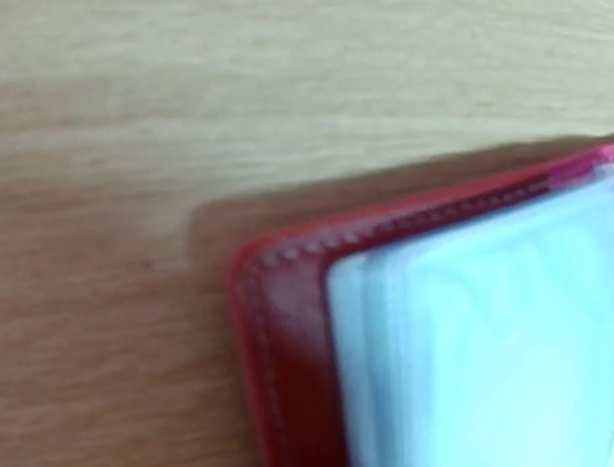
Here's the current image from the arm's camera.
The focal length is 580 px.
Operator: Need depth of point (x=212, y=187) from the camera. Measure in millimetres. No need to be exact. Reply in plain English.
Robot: About 78 millimetres.
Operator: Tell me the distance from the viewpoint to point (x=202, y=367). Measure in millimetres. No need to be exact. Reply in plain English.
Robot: Around 83 millimetres.
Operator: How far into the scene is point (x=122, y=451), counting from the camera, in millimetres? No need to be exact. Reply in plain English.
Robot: 80 millimetres or so.
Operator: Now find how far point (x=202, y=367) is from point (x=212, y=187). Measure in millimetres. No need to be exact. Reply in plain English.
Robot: Roughly 26 millimetres.
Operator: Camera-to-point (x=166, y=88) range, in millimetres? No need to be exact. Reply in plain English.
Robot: It's roughly 73 millimetres from the lens.
